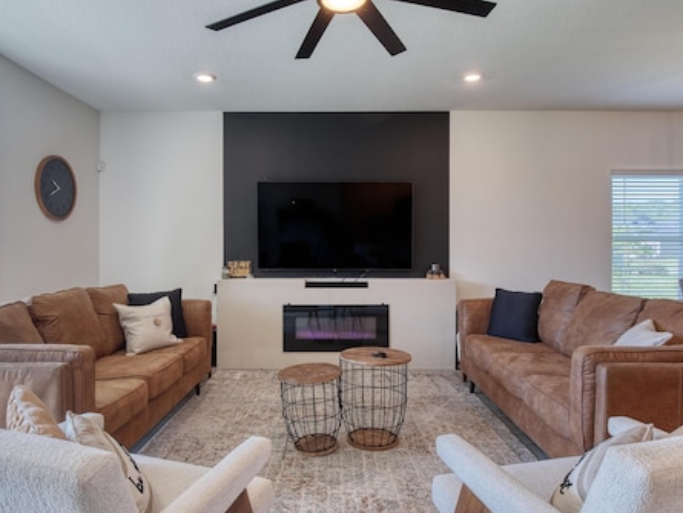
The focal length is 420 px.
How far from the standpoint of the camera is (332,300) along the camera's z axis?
4.19m

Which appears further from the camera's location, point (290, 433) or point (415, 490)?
point (290, 433)

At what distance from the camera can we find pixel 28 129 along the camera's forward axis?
3414 millimetres

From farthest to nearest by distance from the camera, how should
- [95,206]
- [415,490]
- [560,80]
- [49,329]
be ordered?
[95,206] > [560,80] > [49,329] > [415,490]

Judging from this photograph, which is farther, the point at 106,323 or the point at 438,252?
the point at 438,252

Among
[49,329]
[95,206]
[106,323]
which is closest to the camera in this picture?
[49,329]

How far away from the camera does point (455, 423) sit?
2.93m

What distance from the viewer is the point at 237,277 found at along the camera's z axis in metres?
4.30

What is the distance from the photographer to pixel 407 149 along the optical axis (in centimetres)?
446

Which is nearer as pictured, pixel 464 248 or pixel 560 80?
pixel 560 80

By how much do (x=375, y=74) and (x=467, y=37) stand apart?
839mm

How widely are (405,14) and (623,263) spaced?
3621 mm

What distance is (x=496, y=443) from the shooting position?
8.62 feet

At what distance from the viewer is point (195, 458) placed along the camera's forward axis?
2398mm

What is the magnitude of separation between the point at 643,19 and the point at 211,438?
3738 mm

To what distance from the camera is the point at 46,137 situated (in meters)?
3.62

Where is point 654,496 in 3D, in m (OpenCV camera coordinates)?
(0.56, 0.43, 0.77)

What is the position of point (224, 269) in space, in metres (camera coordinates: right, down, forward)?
(-1.23, 0.14, 4.40)

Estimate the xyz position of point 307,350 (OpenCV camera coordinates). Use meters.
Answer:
(-0.34, 0.95, 4.23)

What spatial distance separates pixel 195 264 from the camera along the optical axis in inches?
176

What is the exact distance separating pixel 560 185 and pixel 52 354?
181 inches

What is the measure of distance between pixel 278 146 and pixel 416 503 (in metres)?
3.50

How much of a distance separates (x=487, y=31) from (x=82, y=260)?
13.4 ft
